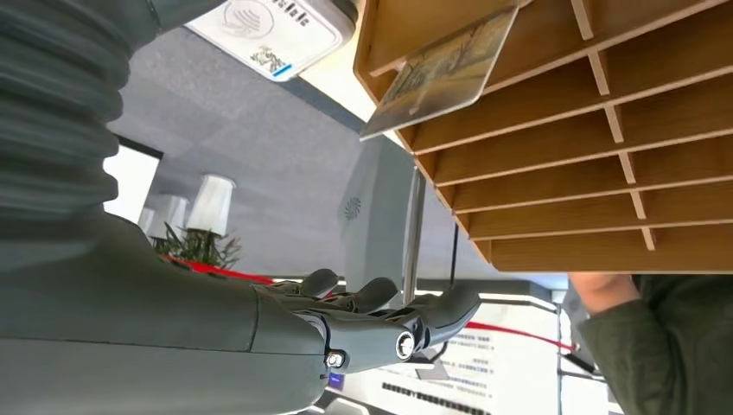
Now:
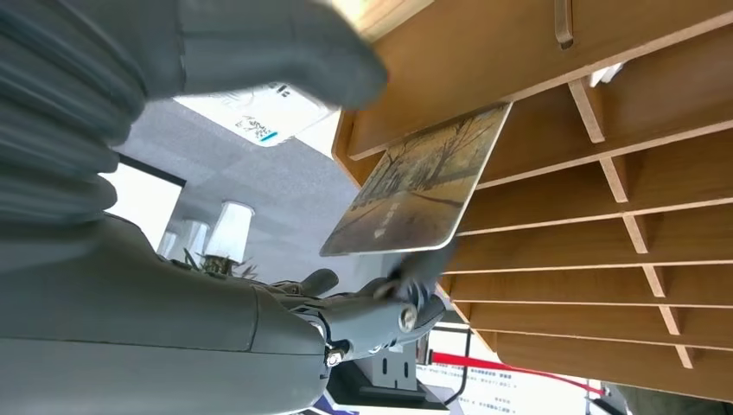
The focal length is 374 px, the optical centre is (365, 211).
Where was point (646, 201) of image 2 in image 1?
[625, 91]
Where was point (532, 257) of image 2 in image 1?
[527, 158]
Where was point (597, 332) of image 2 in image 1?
[579, 226]
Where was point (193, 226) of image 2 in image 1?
[172, 200]
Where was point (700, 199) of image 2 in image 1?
[666, 83]
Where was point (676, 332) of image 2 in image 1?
[643, 216]
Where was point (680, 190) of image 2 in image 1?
[651, 79]
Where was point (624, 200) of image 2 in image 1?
[606, 92]
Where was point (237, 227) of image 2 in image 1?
[218, 201]
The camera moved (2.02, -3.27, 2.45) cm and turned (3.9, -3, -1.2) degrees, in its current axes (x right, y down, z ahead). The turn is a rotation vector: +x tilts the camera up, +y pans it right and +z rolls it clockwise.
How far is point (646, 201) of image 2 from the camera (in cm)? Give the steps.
Match in image 1: (625, 91)
Lens distortion: small
Corrected for the turn = (625, 91) rotated by (-3.9, 3, 1.2) degrees = (652, 120)
Disparity in y = 120 - 201 = -81 px
Pixels from centre = 120 - 211 = -91 px
Depth = (focal length · move down - pixels from centre · move ahead) / disparity = (374 · (-3.27) - (-91) · 2.45) / (-81) = (-1222.98 - (-222.95)) / (-81) = -1000.03 / (-81) = 12.3 cm
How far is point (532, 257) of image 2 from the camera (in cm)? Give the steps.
Match in image 1: (527, 158)
Lens distortion: small
Corrected for the turn = (527, 158) rotated by (-3.9, 3, 1.2) degrees = (550, 186)
Disparity in y = 186 - 257 = -71 px
Pixels from centre = 186 - 211 = -25 px
Depth = (focal length · move down - pixels from centre · move ahead) / disparity = (374 · (-3.27) - (-25) · 2.45) / (-71) = (-1222.98 - (-61.25)) / (-71) = -1161.73 / (-71) = 16.4 cm
